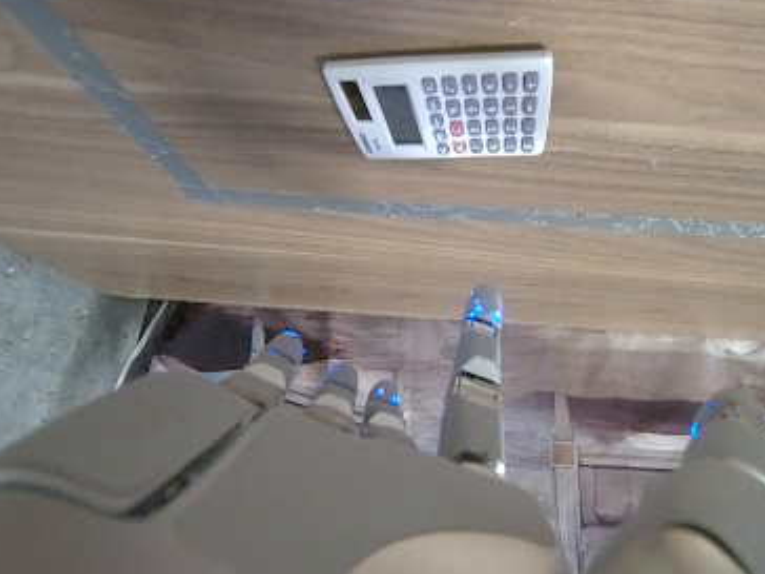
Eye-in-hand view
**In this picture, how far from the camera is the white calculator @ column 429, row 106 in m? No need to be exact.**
0.19m

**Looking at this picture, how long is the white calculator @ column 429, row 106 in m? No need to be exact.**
0.08m

